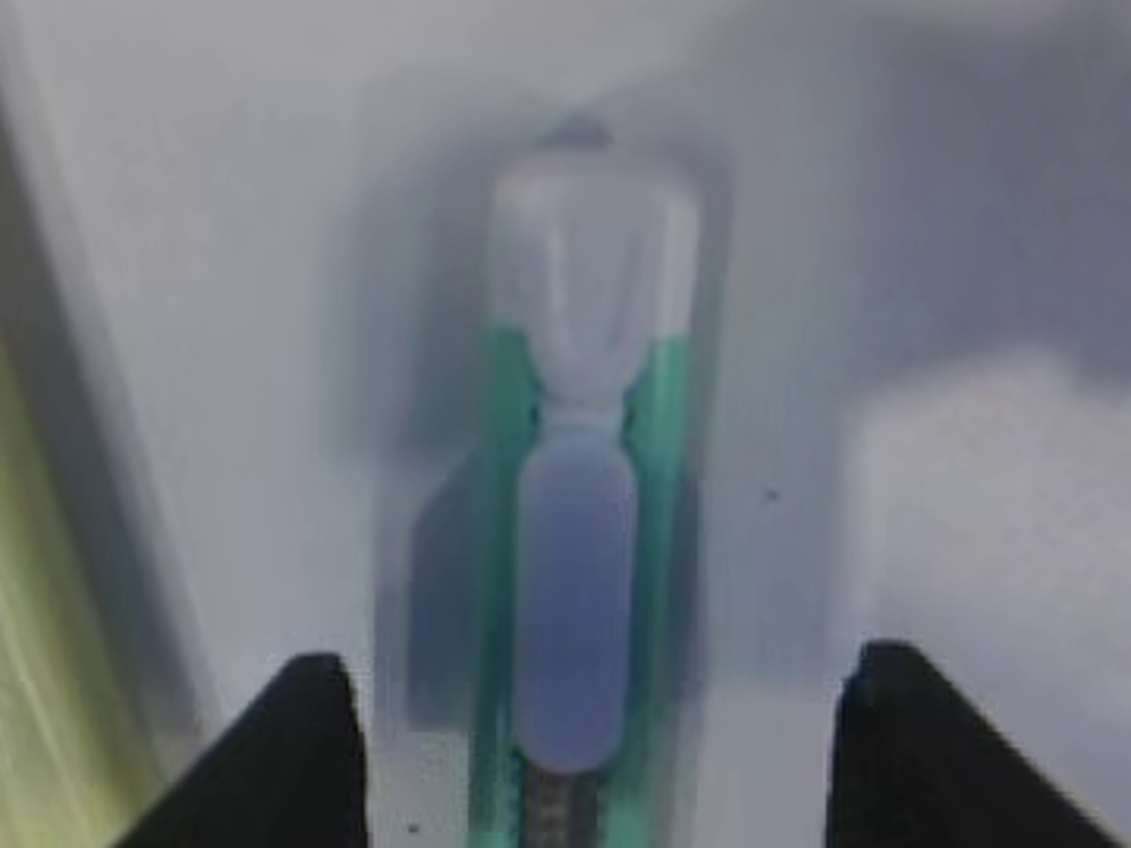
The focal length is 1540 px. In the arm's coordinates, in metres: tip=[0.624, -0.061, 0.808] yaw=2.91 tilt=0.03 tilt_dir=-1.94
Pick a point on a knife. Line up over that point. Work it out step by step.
Knife: at (592, 714)
Spot straight below the gripper: (589, 695)
Error right in the picture ≈ 0.000 m
Error up in the picture ≈ -0.001 m
Picture right, in the arm's axes = (cos(yaw), sin(yaw)) = (cos(2.91), sin(2.91)) = (-0.973, 0.230)
Picture up, in the arm's axes = (-sin(yaw), cos(yaw)) = (-0.230, -0.973)
Move = error right × picture right + error up × picture up = 0.000 × (-0.973, 0.230) + (-0.001) × (-0.230, -0.973) = (0.000, 0.001) m
Target = tip + move = (0.624, -0.061) + (0.000, 0.001) = (0.624, -0.060) m
Distance to move = √(0.000² + 0.001²) = 0.001 m
Lined up before the move (within 0.02 m)? 0.001 < 0.02, so yes
